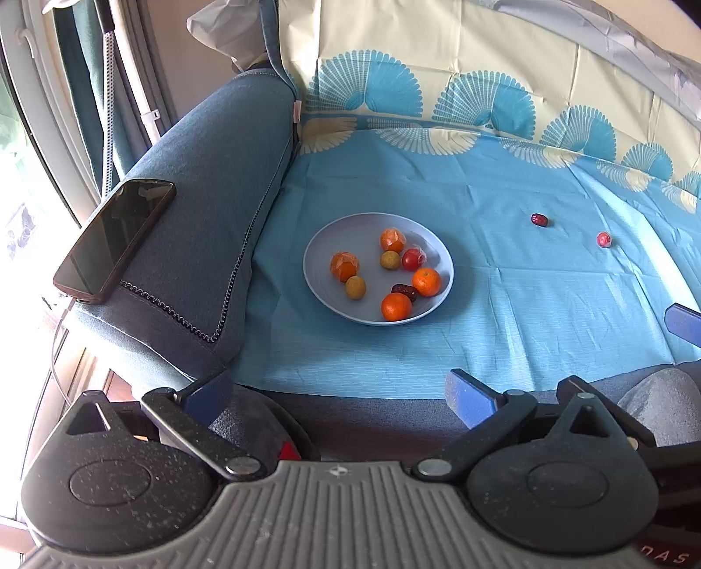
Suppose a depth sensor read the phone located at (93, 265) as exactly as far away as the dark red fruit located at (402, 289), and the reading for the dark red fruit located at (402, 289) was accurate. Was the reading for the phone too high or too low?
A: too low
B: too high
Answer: B
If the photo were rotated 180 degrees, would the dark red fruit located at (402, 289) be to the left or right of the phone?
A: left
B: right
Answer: A
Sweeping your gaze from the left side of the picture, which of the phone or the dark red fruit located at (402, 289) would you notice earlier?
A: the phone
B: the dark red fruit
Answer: A
